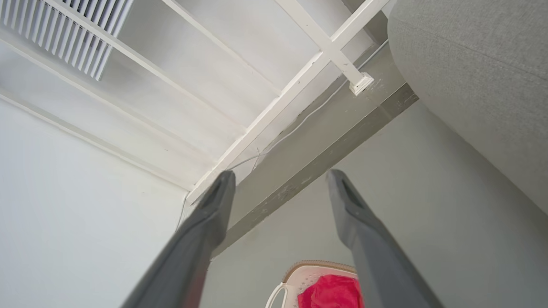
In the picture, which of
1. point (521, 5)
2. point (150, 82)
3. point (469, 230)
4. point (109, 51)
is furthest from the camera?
point (150, 82)

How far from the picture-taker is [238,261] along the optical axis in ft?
3.058

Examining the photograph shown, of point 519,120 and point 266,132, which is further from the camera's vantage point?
point 266,132

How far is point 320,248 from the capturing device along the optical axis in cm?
65.5

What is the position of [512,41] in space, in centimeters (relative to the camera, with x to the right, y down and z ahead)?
(21.2, -10.0, 19.8)

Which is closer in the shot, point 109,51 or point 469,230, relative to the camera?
point 469,230

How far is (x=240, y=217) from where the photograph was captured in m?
0.957

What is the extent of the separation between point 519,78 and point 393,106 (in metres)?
0.505

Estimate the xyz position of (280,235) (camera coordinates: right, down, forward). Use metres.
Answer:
(0.024, 0.289, 0.817)

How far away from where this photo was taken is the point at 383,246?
0.069 m

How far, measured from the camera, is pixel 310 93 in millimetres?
1034

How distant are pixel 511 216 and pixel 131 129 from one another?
3.763ft

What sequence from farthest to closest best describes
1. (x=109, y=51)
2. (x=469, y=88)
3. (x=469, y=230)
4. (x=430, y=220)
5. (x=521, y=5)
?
(x=109, y=51)
(x=430, y=220)
(x=469, y=230)
(x=469, y=88)
(x=521, y=5)

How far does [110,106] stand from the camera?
2.549 ft

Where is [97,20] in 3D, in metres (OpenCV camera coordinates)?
(-0.497, -0.377, 0.639)

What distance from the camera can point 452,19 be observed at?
0.266m

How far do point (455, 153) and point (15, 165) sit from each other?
132.3cm

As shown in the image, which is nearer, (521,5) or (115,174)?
(521,5)

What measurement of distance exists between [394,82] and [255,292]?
78.6cm

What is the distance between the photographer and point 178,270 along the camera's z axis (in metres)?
0.063

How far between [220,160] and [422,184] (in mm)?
691

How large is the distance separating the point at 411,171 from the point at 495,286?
274mm

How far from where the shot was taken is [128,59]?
0.906m
